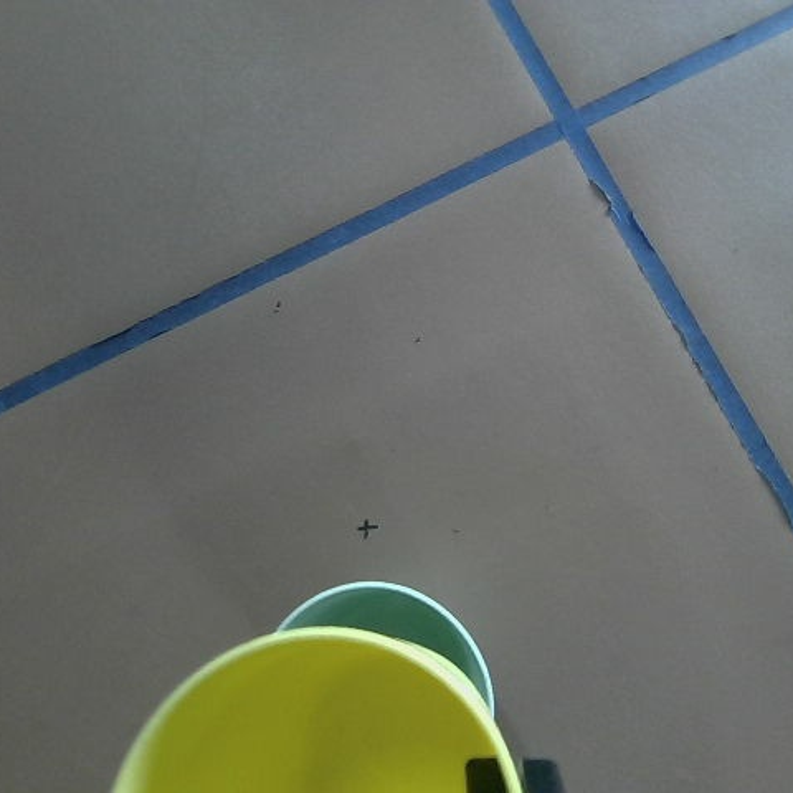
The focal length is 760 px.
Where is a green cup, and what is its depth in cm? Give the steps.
Position in the image: (392, 610)
Endpoints: (313, 597), (484, 662)
Span in pixels = sqrt((484 - 313)**2 + (662 - 597)**2) = 183 px
True span ~ 7.4 cm
Depth = focal length * true span / span in pixels = 760 * 7.4 / 183 = 30.7 cm
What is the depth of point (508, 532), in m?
0.32
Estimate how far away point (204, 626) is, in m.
0.32
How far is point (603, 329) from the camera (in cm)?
33.9
